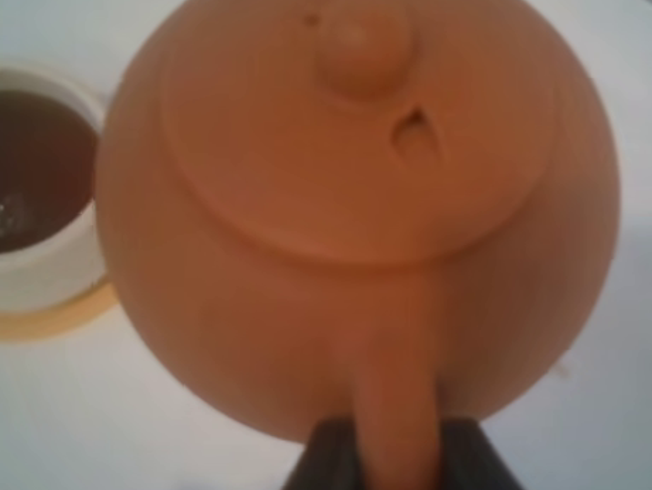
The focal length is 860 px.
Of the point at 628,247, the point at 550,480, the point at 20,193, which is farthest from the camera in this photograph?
the point at 628,247

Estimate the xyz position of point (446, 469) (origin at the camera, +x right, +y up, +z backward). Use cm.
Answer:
(1.3, -2.4, -9.4)

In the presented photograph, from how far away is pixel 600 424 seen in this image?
0.246m

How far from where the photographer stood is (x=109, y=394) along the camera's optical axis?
23.1 centimetres

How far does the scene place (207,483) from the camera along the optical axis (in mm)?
225

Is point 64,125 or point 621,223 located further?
point 621,223

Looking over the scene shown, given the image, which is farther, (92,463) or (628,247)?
(628,247)

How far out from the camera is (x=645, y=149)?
0.931 feet

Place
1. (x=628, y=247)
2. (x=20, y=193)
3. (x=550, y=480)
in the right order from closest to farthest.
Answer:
1. (x=20, y=193)
2. (x=550, y=480)
3. (x=628, y=247)

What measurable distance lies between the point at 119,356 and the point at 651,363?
0.505 feet

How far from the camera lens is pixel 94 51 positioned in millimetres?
268

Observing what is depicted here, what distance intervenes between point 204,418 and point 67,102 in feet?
0.291

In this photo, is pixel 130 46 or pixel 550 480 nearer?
pixel 550 480

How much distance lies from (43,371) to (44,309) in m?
0.016

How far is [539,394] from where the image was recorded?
9.72 inches

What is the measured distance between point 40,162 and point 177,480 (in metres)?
0.088

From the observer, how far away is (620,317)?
26.0 cm

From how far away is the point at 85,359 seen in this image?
0.233 m

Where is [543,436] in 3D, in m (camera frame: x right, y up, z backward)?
(0.062, -0.054, -0.243)

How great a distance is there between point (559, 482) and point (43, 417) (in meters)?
0.139

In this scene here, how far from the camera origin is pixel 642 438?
246 millimetres

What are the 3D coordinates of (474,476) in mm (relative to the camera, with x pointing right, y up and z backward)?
(15, -24, -89)

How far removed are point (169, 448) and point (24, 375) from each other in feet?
0.137
